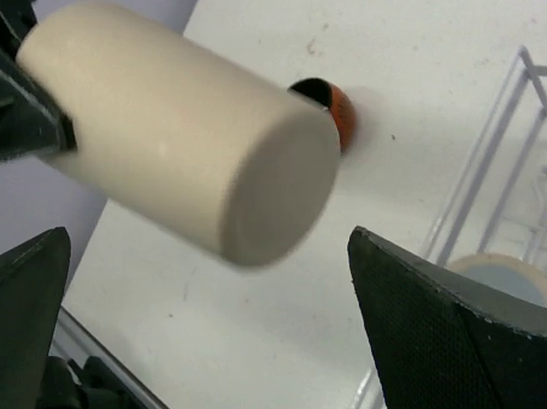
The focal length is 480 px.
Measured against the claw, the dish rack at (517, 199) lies right.
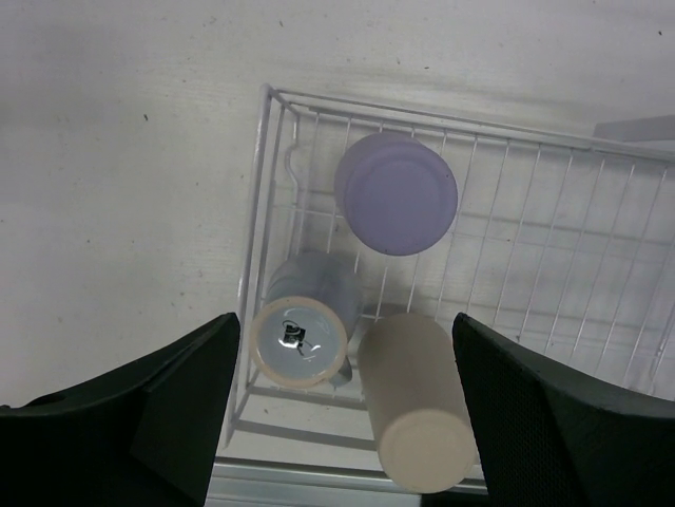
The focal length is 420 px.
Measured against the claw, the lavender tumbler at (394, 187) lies right.
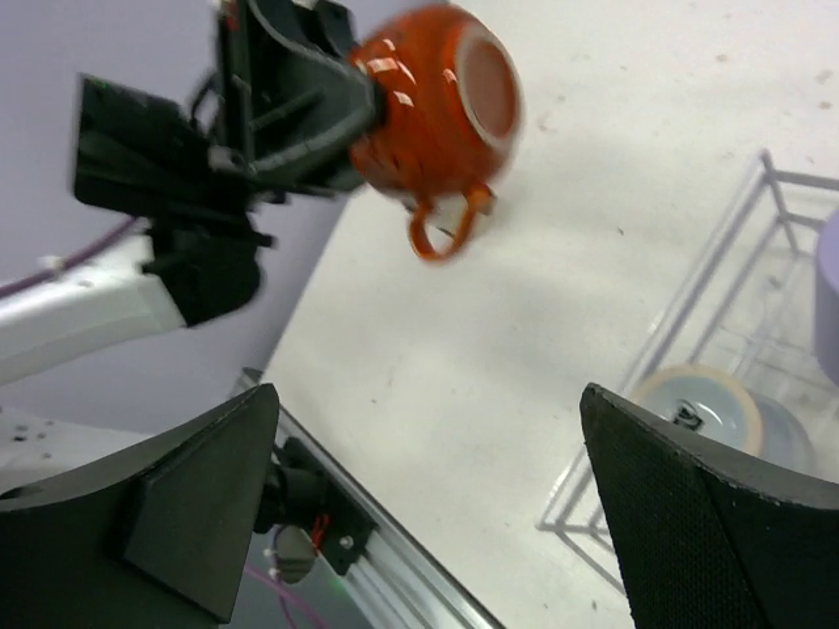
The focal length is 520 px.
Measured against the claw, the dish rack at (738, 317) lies right.
